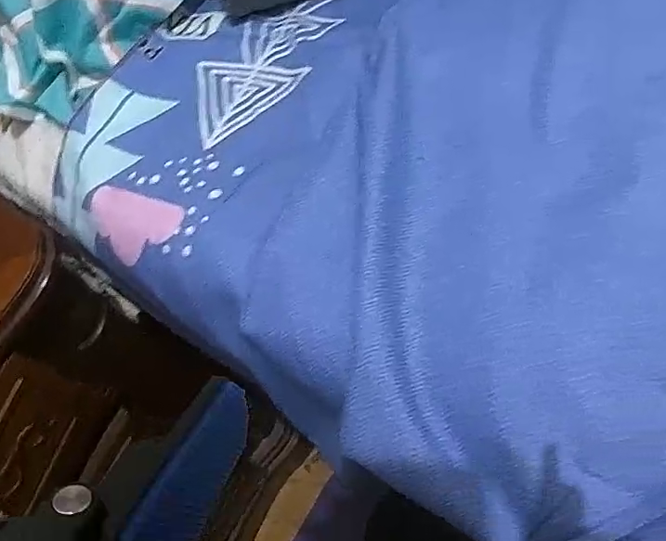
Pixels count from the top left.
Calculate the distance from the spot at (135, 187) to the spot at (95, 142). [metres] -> 0.07
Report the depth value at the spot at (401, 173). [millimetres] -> 292
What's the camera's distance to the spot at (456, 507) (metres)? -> 0.22
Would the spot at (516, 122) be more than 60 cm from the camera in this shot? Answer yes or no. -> No.
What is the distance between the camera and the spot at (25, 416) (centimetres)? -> 42
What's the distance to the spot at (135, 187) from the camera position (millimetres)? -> 363
